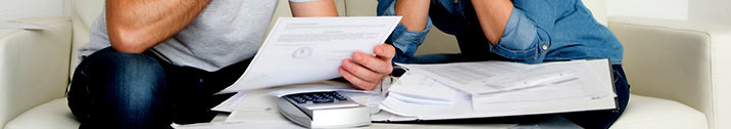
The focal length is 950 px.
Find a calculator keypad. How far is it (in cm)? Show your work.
Location: (317, 97)
Opposite edges: (286, 96), (347, 98)
Size in the image = √((347 - 286)² + (98 - 96)²) = 61 px
Actual size ≈ 10.2 cm
Distance from the camera = focal length × actual size / size in the image = 950 × 10.2 / 61 = 158.9 cm
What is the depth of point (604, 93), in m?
1.54
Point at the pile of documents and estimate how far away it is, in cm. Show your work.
Location: (497, 90)
Opposite edges: (381, 102), (612, 84)
Size in the image = √((612 - 381)² + (102 - 84)²) = 232 px
Actual size ≈ 38.3 cm
Distance from the camera = focal length × actual size / size in the image = 950 × 38.3 / 232 = 156.8 cm
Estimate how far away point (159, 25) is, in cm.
180.2
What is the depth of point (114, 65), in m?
1.58
